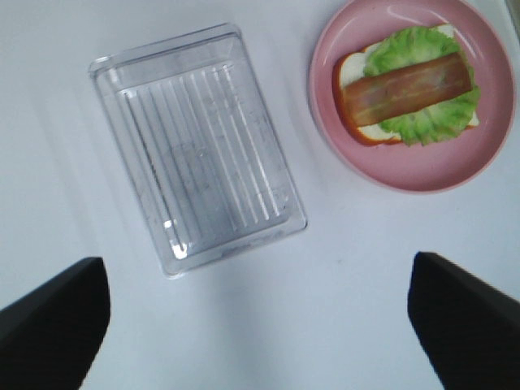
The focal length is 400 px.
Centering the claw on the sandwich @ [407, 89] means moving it 0.147 meters to the right and 0.013 meters up.
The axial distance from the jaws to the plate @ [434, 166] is 0.283 meters.
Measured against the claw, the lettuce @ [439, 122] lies right.
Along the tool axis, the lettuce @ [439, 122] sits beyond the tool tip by 0.284 meters.
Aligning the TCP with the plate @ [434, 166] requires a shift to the right.
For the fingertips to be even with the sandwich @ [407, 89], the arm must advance 0.288 meters.
